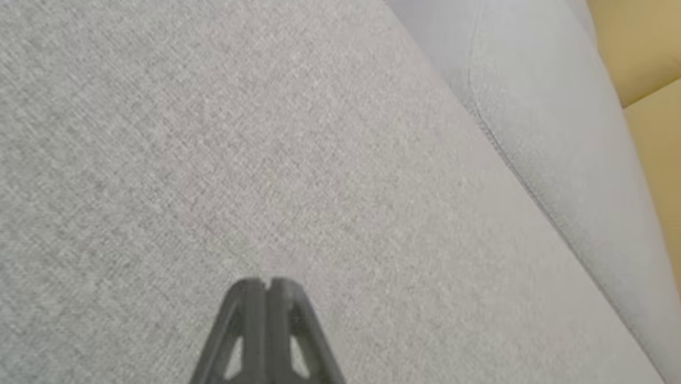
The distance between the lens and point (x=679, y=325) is 85.2cm.
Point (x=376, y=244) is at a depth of 24.9cm.
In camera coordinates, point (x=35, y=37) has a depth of 16.6cm.
